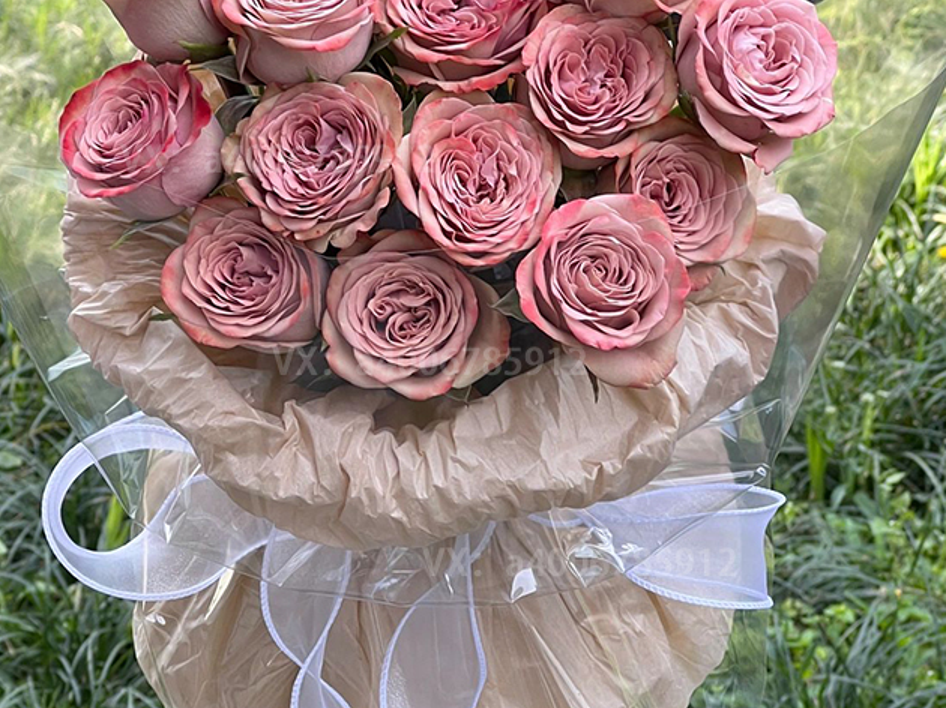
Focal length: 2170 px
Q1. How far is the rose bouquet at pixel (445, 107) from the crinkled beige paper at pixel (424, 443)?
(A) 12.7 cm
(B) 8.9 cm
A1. (A) 12.7 cm

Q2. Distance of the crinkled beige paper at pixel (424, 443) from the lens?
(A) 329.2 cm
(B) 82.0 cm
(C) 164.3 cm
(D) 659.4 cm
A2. (B) 82.0 cm

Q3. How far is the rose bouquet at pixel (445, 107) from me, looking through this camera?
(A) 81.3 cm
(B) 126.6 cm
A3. (A) 81.3 cm

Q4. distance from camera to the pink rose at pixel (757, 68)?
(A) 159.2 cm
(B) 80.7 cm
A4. (B) 80.7 cm

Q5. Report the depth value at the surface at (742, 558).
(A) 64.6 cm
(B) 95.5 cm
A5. (B) 95.5 cm

